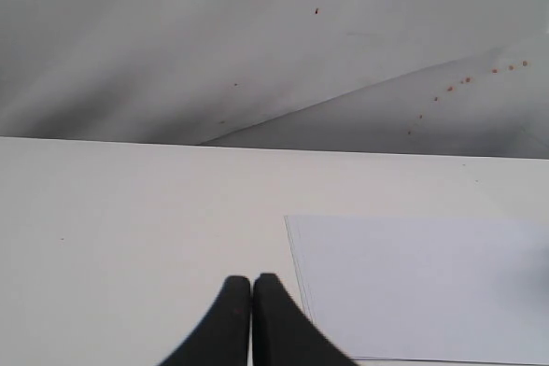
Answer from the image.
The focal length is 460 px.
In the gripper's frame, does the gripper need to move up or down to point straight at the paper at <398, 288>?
Shift down.
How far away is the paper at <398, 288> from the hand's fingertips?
Estimated at 35.5 centimetres.
